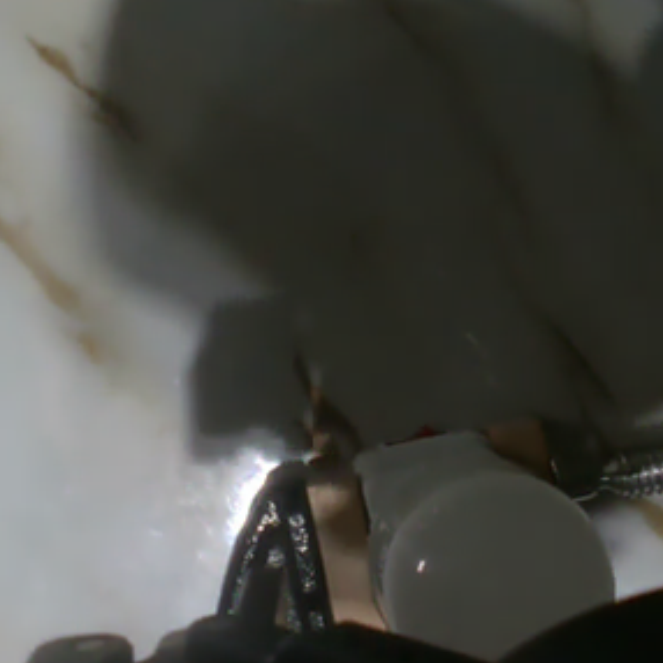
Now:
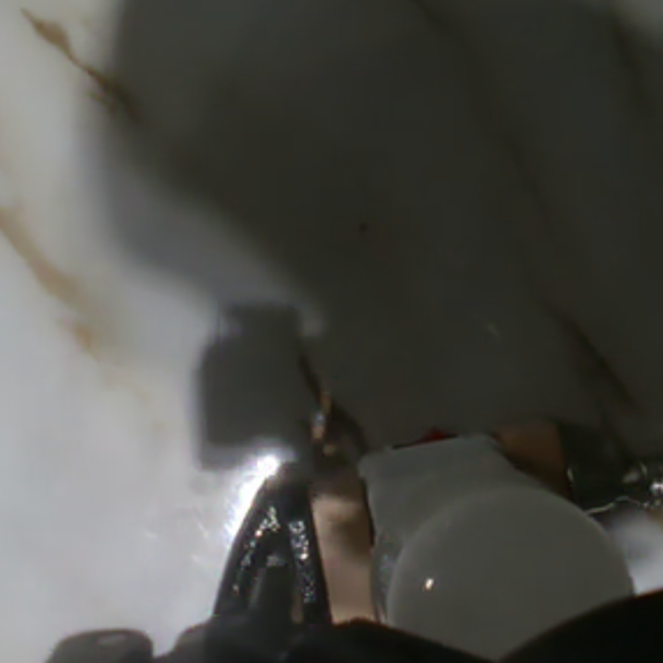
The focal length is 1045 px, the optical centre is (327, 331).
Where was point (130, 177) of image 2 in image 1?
[131, 193]
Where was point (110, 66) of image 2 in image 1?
[108, 88]
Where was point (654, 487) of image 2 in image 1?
[634, 477]
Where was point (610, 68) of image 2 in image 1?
[583, 82]
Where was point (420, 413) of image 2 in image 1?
[410, 413]
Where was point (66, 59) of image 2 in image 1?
[69, 82]
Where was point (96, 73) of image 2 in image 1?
[97, 95]
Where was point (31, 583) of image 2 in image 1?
[42, 581]
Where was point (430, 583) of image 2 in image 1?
[422, 564]
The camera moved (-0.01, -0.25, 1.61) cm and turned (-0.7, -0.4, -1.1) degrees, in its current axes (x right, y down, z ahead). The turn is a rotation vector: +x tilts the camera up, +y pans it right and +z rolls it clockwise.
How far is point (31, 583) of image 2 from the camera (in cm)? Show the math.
Match in image 1: (42, 581)
Lens distortion: small
Without the rotation = (42, 581) rotated by (0.7, 0.4, 1.1) degrees = (46, 562)
Disparity in y = 562 − 583 = -21 px
Pixels from centre = 562 − 331 = 231 px
Depth = (focal length × move down − pixels from centre × move ahead) ÷ disparity = (1045 × (-0.25) − 231 × 1.61) ÷ (-21) = (-261.25 − 371.91) ÷ (-21) = -633.16 ÷ (-21) = 30.2 cm
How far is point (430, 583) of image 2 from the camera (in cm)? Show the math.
Match in image 1: (422, 564)
Lens distortion: small
Without the rotation = (422, 564) rotated by (0.7, 0.4, 1.1) degrees = (425, 553)
Disparity in y = 553 − 583 = -30 px
Pixels from centre = 553 − 331 = 222 px
Depth = (focal length × move down − pixels from centre × move ahead) ÷ disparity = (1045 × (-0.25) − 222 × 1.61) ÷ (-30) = (-261.25 − 357.42) ÷ (-30) = -618.67 ÷ (-30) = 20.6 cm
